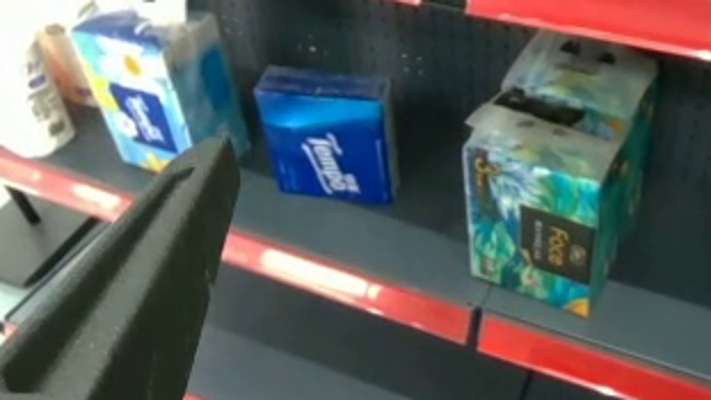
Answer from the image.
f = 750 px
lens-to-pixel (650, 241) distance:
79 cm
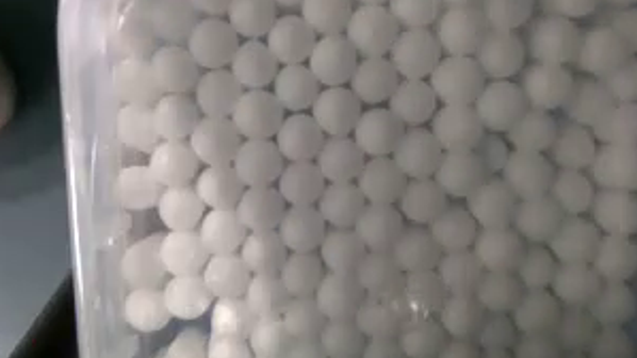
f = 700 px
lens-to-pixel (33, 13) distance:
26 cm
